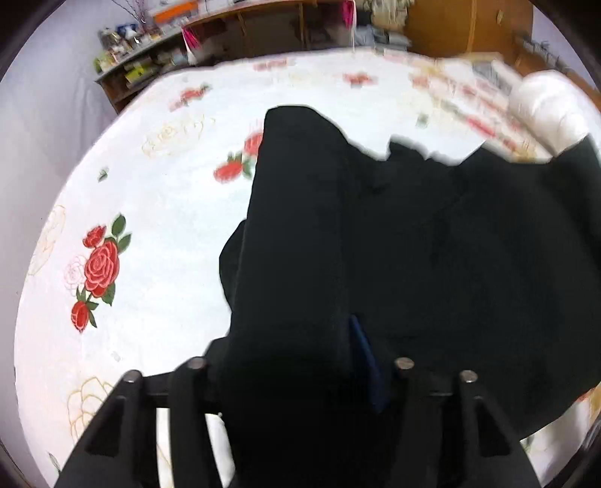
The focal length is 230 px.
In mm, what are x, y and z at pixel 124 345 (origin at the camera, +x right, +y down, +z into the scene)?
(-206, 105, 205)

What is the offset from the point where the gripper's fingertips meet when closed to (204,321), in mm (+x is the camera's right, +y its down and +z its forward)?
(-96, 31, 88)

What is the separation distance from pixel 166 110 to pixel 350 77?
54.5 cm

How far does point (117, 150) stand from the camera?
390mm

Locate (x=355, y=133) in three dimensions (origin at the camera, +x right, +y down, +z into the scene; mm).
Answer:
(100, -214, 349)

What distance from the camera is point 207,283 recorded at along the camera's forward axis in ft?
0.782

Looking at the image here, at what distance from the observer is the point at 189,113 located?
462 mm

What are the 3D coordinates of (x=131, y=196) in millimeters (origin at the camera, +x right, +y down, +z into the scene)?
(-291, -107, 319)

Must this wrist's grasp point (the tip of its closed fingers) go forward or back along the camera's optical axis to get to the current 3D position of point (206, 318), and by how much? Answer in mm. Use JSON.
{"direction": "forward", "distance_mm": 89}

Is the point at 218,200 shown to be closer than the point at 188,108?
Yes

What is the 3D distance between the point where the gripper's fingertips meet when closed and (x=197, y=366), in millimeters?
67

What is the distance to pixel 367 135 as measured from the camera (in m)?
0.345

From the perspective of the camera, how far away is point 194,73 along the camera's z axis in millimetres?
681

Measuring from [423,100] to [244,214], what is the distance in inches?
21.43

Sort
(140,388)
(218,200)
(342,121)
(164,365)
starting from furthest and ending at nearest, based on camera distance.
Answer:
(342,121)
(218,200)
(164,365)
(140,388)

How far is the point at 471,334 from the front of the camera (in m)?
0.158

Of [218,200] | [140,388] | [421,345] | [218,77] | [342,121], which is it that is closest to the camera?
[140,388]

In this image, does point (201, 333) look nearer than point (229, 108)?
Yes

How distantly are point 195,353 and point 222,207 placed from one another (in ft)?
0.604

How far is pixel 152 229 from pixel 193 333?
170 mm

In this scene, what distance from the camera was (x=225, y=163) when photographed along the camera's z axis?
33.8cm

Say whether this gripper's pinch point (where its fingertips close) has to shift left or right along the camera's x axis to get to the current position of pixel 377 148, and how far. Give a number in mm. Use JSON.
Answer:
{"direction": "right", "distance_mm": 129}

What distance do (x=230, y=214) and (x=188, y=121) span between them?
1.177 ft

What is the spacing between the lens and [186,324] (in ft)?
0.714

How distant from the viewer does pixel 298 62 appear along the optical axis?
0.618 metres

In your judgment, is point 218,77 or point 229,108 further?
point 218,77

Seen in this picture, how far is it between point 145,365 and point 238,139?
379mm
